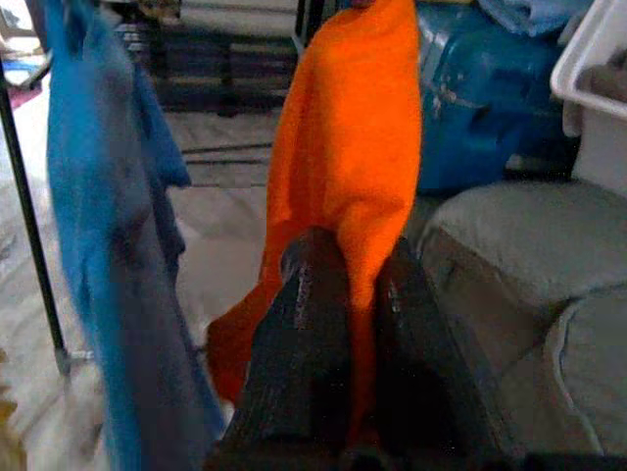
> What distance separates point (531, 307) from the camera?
42.1 centimeters.
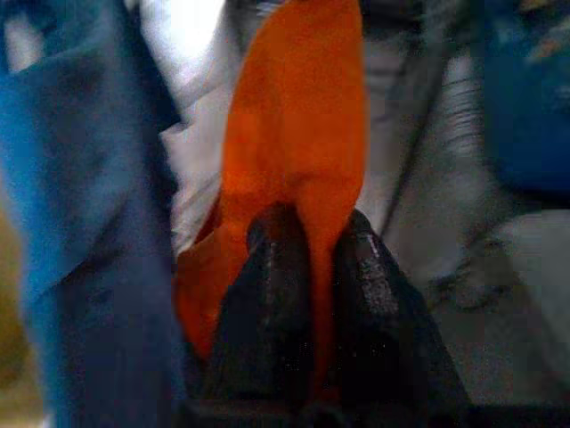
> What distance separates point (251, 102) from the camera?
8.9 centimeters.
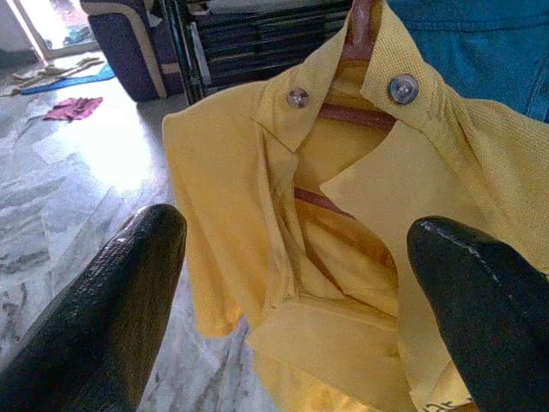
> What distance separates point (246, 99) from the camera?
20.1 centimeters.
